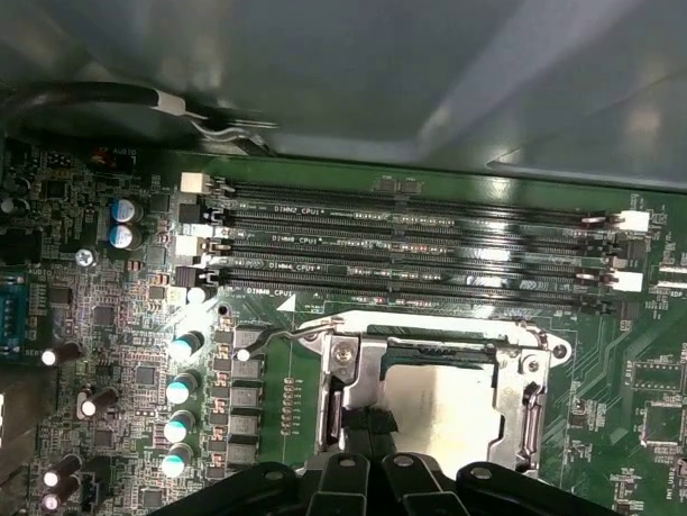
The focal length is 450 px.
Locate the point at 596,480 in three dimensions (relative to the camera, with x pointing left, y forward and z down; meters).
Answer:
(-0.100, 0.174, 0.088)

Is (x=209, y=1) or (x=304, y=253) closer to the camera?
(x=209, y=1)

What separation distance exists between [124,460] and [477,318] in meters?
0.143

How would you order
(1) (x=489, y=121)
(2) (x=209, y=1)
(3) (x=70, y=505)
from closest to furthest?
(2) (x=209, y=1) → (1) (x=489, y=121) → (3) (x=70, y=505)

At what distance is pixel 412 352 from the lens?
162 millimetres

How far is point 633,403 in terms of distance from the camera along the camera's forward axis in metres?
0.173

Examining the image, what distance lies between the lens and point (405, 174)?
163mm

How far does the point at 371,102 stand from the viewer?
4.41 inches

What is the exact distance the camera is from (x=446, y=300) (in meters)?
0.166

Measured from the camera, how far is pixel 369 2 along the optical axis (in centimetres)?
6.7

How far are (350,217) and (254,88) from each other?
2.57 inches

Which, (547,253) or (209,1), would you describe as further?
(547,253)

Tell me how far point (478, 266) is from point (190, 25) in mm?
125

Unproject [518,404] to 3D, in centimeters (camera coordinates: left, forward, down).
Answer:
(-6.4, 16.3, 5.4)

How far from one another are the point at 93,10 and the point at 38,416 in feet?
0.462

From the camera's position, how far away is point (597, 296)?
6.31 inches

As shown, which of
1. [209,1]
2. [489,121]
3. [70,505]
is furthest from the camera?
[70,505]

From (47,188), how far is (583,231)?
0.645 ft

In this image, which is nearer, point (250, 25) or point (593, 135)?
point (250, 25)

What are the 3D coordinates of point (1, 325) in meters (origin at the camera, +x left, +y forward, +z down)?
(0.119, 0.152, 0.023)

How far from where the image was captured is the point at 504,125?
0.110m

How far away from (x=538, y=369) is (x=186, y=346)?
12.8 centimetres

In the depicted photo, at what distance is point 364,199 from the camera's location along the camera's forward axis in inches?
6.40
